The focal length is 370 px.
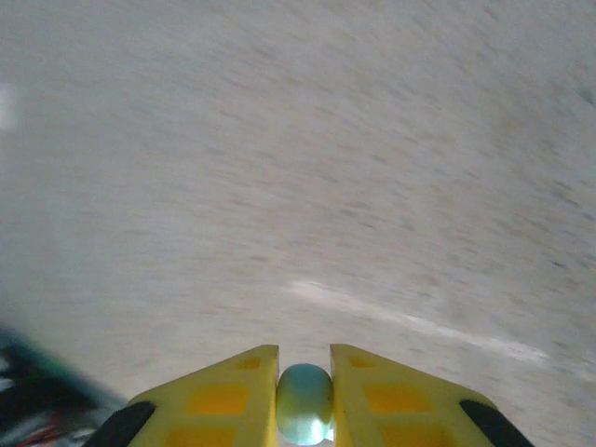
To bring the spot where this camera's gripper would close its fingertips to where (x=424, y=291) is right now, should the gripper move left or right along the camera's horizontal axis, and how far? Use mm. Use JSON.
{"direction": "right", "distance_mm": 62}

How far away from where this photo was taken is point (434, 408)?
61 mm

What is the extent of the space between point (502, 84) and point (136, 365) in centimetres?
35.5

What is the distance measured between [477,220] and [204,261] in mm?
177

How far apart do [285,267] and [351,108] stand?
0.100 m

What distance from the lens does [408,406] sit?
71mm

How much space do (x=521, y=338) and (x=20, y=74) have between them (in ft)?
1.392

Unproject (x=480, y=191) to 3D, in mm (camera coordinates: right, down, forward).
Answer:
(80, -16, 160)

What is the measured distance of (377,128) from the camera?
17.6cm

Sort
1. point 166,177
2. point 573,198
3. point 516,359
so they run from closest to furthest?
point 573,198 → point 516,359 → point 166,177

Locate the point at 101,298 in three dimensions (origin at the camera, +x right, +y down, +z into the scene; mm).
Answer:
(-186, 67, 340)

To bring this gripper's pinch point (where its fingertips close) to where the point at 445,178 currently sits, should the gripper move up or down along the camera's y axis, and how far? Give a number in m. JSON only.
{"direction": "up", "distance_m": 0.057}

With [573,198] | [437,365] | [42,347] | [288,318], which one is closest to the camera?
[573,198]

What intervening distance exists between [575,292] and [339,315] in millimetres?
113

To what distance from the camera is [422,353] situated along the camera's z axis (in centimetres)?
19.2

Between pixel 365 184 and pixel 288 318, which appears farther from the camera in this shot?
pixel 288 318

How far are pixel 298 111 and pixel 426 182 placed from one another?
0.077 meters

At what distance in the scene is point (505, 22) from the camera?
142 millimetres

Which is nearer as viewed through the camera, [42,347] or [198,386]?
[198,386]

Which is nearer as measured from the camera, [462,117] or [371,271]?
[462,117]

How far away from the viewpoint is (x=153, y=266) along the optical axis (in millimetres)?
288

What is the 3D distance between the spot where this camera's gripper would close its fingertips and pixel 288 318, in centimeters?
14.2

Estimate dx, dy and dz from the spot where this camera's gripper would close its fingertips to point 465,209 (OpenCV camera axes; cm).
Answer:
(7.4, -4.3, 7.2)

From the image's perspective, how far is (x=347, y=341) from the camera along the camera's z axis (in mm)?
214

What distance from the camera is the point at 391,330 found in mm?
198

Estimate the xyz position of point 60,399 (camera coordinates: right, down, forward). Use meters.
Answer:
(-0.274, 0.197, 0.412)

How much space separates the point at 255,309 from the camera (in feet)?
0.802
